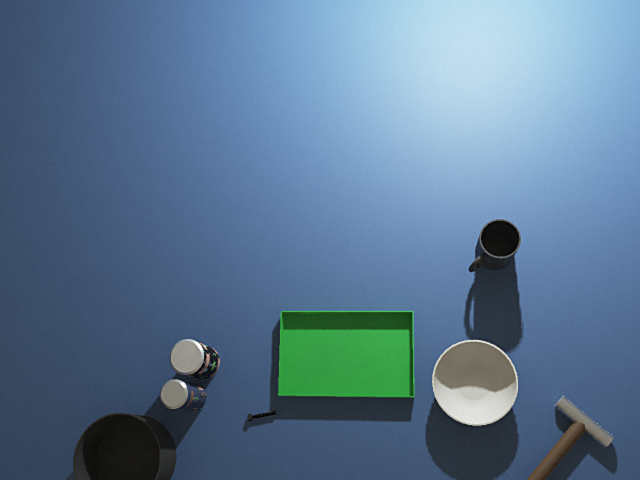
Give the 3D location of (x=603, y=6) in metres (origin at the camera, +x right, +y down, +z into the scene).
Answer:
(0.602, -0.496, 1.559)

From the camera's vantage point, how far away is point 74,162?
162.5 cm

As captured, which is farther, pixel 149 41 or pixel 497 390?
pixel 149 41

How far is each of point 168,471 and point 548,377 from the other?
2.428ft

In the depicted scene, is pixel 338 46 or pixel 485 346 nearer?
pixel 485 346

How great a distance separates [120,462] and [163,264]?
1.320 ft

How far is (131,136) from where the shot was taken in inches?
63.93

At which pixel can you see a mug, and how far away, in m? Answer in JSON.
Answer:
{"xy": [497, 244], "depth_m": 1.456}

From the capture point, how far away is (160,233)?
155.7cm

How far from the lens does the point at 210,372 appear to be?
1430 millimetres

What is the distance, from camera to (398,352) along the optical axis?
4.686 ft

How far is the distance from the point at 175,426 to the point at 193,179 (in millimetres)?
515

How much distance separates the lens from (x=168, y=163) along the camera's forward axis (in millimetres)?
1596

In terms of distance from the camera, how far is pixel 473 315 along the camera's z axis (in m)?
1.431

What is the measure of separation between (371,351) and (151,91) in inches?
29.88

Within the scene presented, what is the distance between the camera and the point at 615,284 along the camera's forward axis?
1.412 m

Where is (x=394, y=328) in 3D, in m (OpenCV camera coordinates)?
(0.146, 0.174, 1.441)

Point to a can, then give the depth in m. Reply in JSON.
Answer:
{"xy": [183, 395], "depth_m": 1.328}
